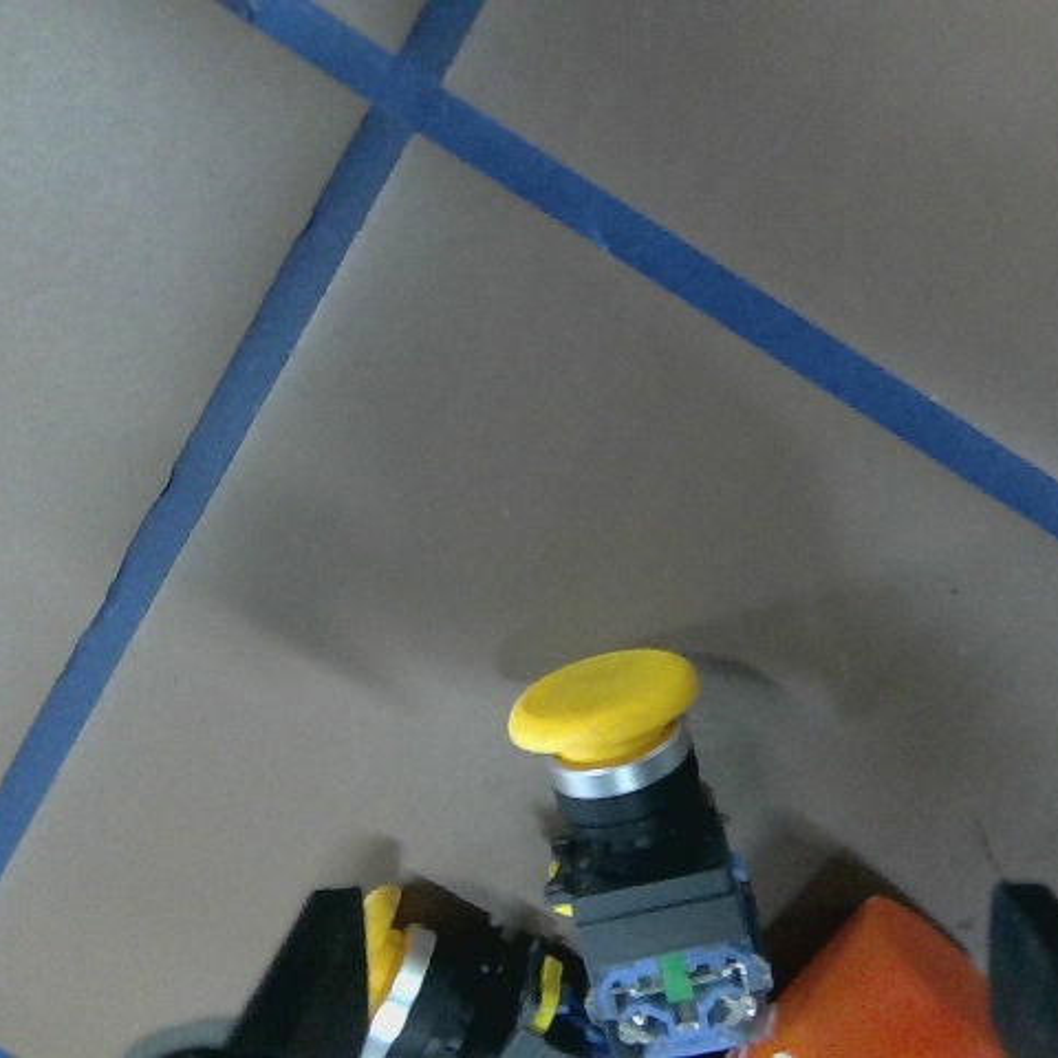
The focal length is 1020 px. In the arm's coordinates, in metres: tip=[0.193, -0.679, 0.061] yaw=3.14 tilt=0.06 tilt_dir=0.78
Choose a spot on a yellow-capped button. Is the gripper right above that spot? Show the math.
Yellow-capped button: pixel (605, 710)
Spot straight below the gripper: (676, 800)
Error right in the picture ≈ -0.013 m
Error up in the picture ≈ 0.019 m
Picture right, in the arm's axes = (cos(yaw), sin(yaw)) = (cos(3.14), sin(3.14)) = (-1.000, 0.002)
Picture up, in the arm's axes = (-sin(yaw), cos(yaw)) = (-0.002, -1.000)
Move = error right × picture right + error up × picture up = -0.013 × (-1.000, 0.002) + 0.019 × (-0.002, -1.000) = (0.013, -0.019) m
Goal = tip + move = (0.193, -0.679) + (0.013, -0.019) = (0.206, -0.698) m
Length of the move = √(0.013² + (-0.019)²) = 0.023 m
Lined up (within 0.02 m)? 0.023 ≥ 0.02, so no
